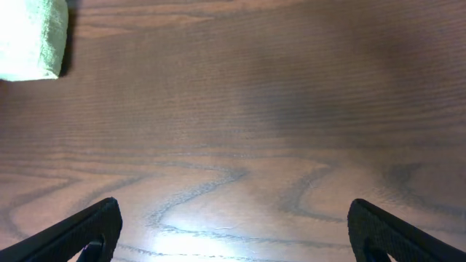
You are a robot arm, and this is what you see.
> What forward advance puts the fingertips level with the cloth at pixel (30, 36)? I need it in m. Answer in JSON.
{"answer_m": 0.214}
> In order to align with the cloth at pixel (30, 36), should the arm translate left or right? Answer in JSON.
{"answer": "left"}
